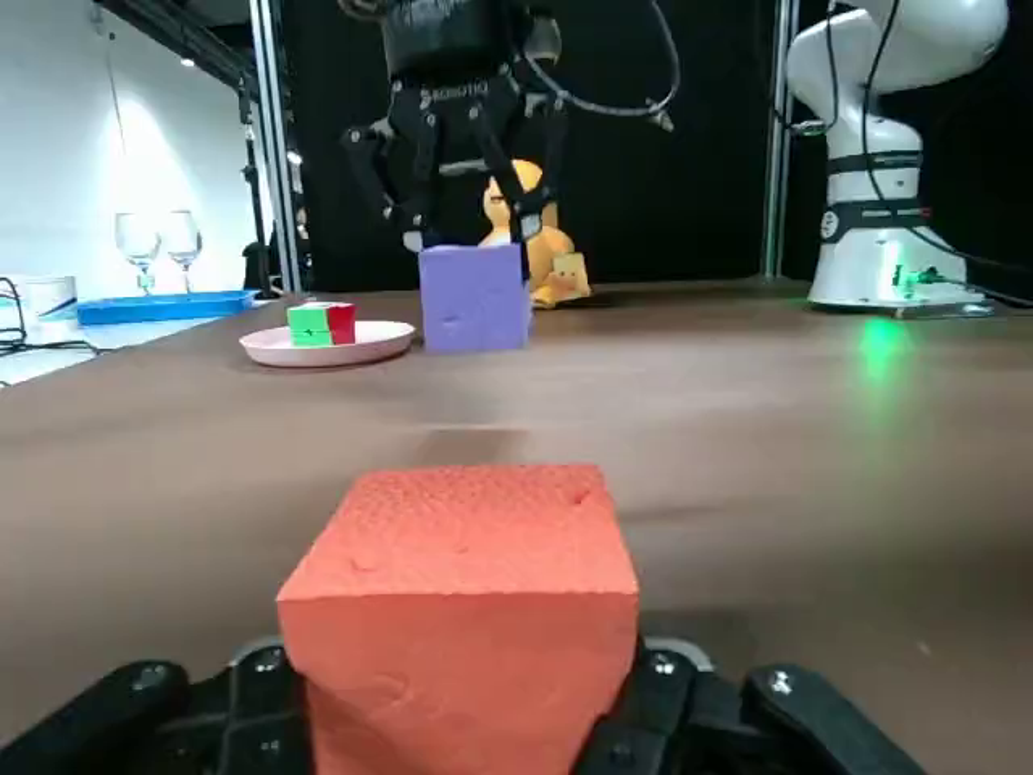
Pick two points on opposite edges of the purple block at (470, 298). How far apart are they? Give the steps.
Actual size: about 11.2 cm
Edges: (422, 298), (530, 298)
Size in pixels = 530 - 422 = 108 px
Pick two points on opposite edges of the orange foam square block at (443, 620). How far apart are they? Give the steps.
Actual size: about 5.9 cm
Edges: (281, 620), (636, 620)
Size in pixels = 636 - 281 = 355 px
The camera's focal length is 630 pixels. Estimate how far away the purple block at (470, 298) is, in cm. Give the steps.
Distance from the camera = focal length * actual size / size in pixels = 630 * 11.2 / 108 = 65.3 cm
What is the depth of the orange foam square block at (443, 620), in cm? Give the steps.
Distance from the camera = focal length * actual size / size in pixels = 630 * 5.9 / 355 = 10.5 cm
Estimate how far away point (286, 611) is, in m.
0.10
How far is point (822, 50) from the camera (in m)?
0.83
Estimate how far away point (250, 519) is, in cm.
28.2
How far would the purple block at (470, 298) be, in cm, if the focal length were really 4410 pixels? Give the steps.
Distance from the camera = focal length * actual size / size in pixels = 4410 * 11.2 / 108 = 457.3 cm
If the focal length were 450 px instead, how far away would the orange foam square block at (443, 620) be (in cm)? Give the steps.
Distance from the camera = focal length * actual size / size in pixels = 450 * 5.9 / 355 = 7.5 cm
